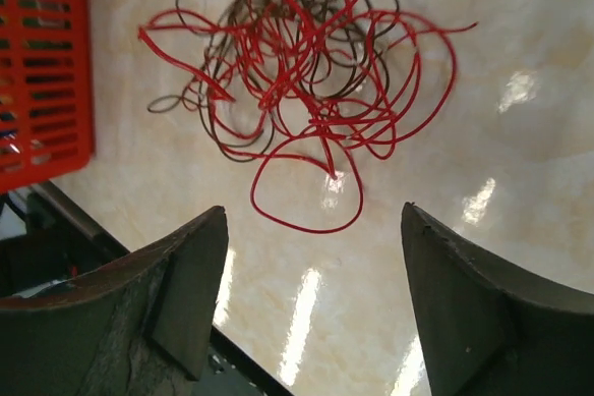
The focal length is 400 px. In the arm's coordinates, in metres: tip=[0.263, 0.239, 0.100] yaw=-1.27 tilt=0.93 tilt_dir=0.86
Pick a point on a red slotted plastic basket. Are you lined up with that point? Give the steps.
Red slotted plastic basket: at (46, 115)
Where the gripper would land if it went straight down: (405, 183)
Offset right in the picture ≈ -0.323 m
Offset up in the picture ≈ 0.033 m
Picture right, in the arm's axes = (cos(yaw), sin(yaw)) = (cos(-1.27), sin(-1.27)) = (0.296, -0.955)
Picture up, in the arm's axes = (-sin(yaw), cos(yaw)) = (0.955, 0.296)
Move = offset right · picture right + offset up · picture up = -0.323 · (0.296, -0.955) + 0.033 · (0.955, 0.296) = (-0.064, 0.318) m
New position = tip + move = (0.263, 0.239) + (-0.064, 0.318) = (0.199, 0.557) m
Distance to move = √((-0.064)² + 0.318²) = 0.324 m
Lined up (within 0.02 m)? 0.324 ≥ 0.02, so no
